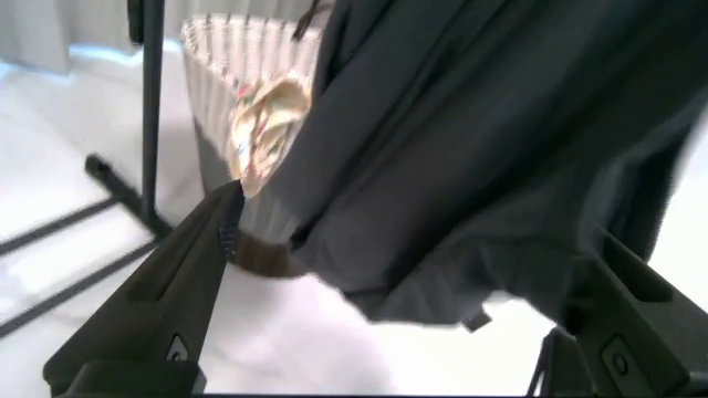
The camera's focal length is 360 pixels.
[request] depth of pixel (48, 272)
Give it in metres. Reply in plain English.
[reply] It's 0.670 meters away.
[request] nearer the camera? pixel (20, 266) or pixel (77, 20)
Reply in plain English.
[reply] The closer one is pixel (20, 266).
[request] Pixel (148, 205) or pixel (383, 328): which one is nearer the camera? Reply in plain English.
[reply] Pixel (148, 205), it seems.
[request] Checking: how far is pixel (56, 195) from my camera right now in metres? Reply in plain English.
[reply] 0.771 meters, roughly.
[request] Does pixel (267, 320) lie beyond 1 meter of the camera? (Y/N)
[reply] N
